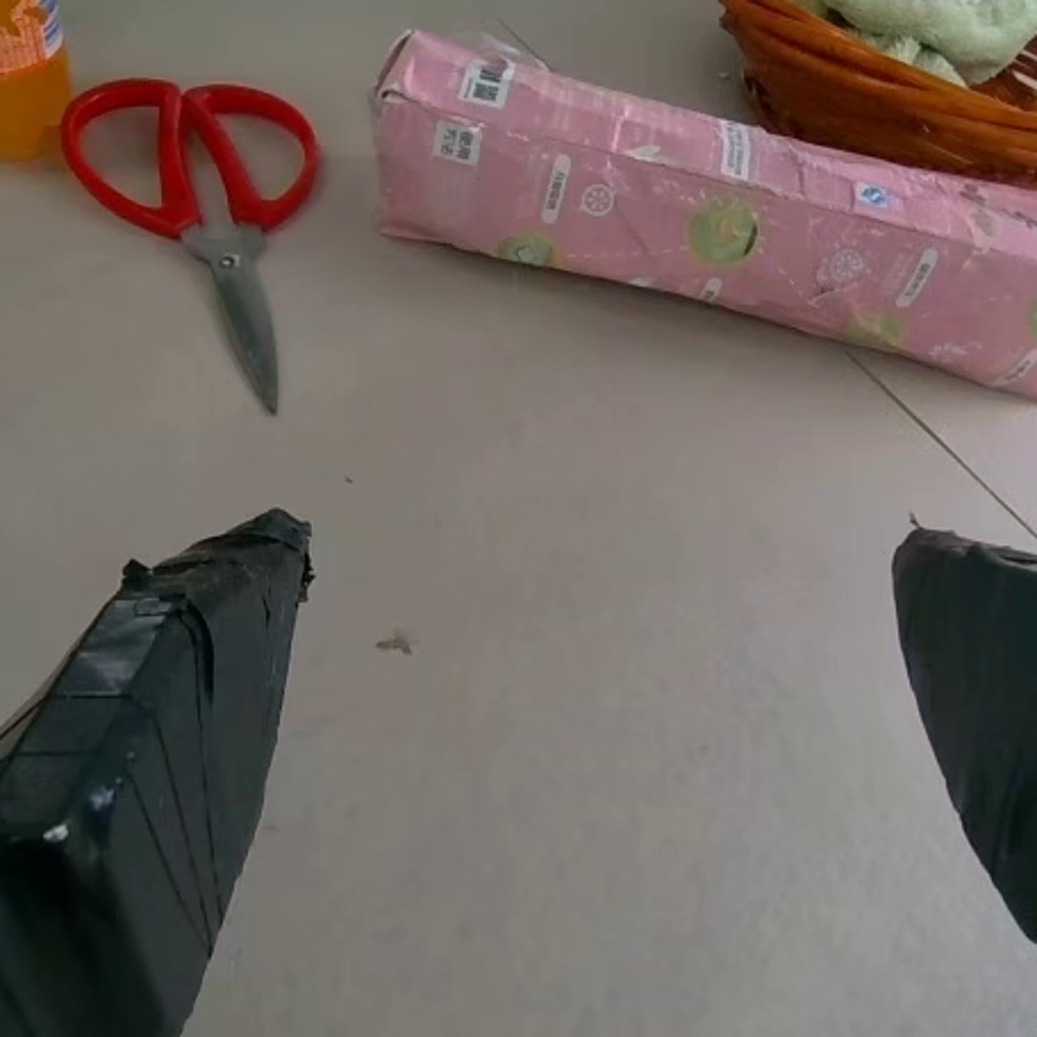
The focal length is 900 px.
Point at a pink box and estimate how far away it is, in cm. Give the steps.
Location: (999, 285)
Edges: (738, 311), (782, 139)
Size in pixels = √((782 - 738)² + (311 - 139)²) = 178 px
Real size ≈ 5.5 cm
Distance = focal length · real size / size in pixels = 900 · 5.5 / 178 = 27.8 cm
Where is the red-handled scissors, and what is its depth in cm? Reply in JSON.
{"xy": [230, 253], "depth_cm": 28.6}
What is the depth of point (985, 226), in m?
0.281
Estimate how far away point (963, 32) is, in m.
0.342
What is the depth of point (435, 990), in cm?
17.5
